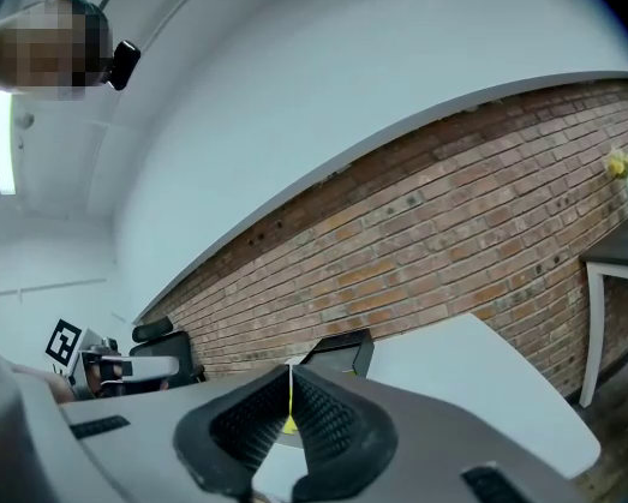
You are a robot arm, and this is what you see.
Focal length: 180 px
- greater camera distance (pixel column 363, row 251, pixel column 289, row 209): Pixel column 289, row 209.
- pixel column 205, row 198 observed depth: 84.9 cm.
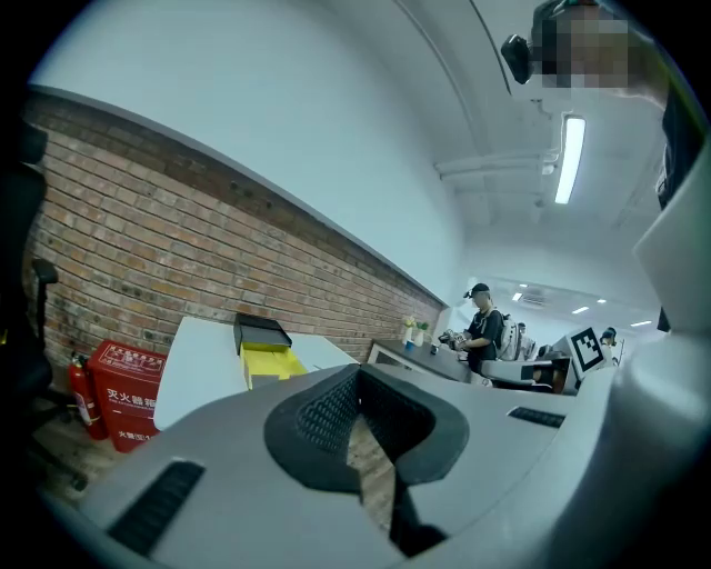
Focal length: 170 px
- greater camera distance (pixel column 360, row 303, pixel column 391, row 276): Pixel column 391, row 276.
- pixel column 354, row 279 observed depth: 122.0 cm.
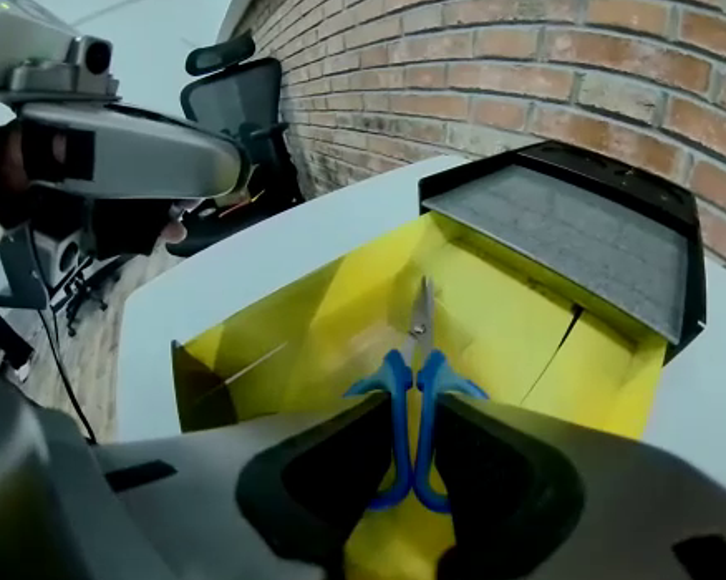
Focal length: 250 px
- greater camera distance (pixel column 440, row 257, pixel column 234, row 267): Pixel column 234, row 267.
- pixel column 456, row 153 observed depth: 43.4 cm.
